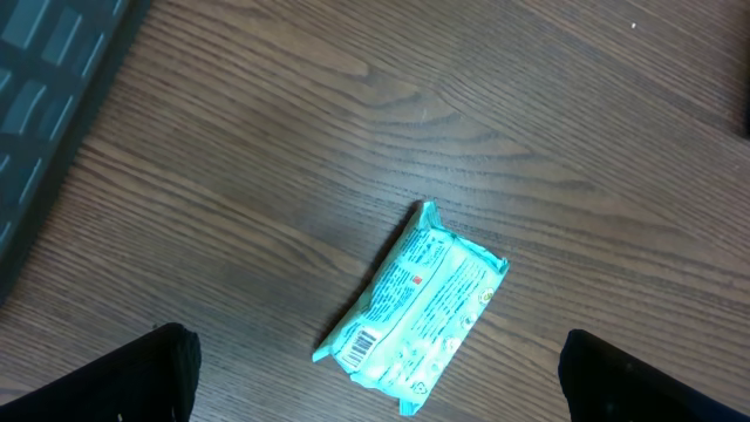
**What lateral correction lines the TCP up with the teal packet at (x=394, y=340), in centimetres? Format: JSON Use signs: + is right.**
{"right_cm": 1.2}

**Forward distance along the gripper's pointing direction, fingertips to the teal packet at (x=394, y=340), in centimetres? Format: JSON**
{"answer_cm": 11.4}

